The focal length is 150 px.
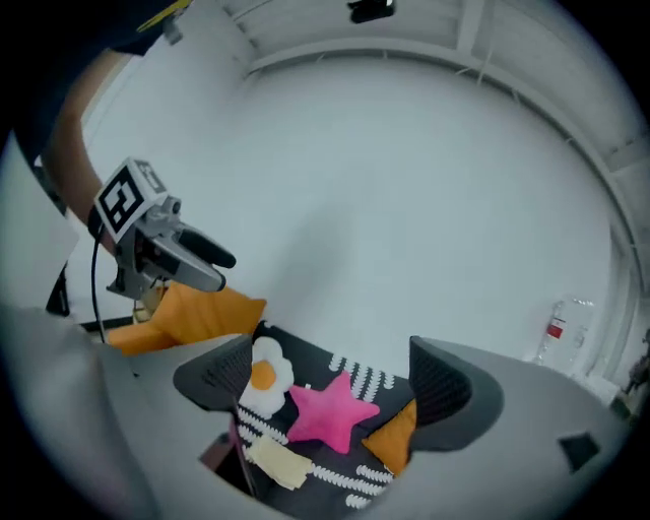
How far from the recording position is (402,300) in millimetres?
678

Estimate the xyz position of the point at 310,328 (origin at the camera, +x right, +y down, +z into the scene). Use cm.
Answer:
(-9.1, 37.2, 79.8)

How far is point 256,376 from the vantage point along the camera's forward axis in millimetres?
618

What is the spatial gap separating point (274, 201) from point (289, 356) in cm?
87.0

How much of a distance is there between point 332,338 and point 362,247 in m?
0.502

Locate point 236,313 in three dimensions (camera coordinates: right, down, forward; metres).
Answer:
(-0.510, 0.296, 0.766)

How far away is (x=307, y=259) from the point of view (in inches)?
31.30

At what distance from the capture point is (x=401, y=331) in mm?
679

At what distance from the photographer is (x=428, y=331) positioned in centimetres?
64.7

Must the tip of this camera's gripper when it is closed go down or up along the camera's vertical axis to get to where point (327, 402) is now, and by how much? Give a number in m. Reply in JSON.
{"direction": "down", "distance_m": 0.574}

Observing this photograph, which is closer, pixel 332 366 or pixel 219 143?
pixel 332 366

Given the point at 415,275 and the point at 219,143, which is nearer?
the point at 415,275

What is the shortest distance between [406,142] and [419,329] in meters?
0.961

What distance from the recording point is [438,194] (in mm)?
613

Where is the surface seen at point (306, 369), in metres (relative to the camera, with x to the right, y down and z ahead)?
(-0.106, 0.555, 0.687)

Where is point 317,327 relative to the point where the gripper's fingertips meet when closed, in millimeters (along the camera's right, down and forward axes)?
(-44, 308, 682)

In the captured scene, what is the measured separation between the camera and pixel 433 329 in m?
0.640

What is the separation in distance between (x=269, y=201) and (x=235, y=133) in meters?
0.808

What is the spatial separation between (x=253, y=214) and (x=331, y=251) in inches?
21.57

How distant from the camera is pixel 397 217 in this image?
67.3cm

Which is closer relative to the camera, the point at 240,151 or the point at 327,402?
the point at 327,402

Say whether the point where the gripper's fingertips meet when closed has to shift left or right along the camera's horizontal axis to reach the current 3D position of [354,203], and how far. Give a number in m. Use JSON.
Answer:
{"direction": "right", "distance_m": 0.145}

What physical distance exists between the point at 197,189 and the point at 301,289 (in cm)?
125.1

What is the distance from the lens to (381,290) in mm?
704

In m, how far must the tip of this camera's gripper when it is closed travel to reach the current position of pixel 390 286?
0.666
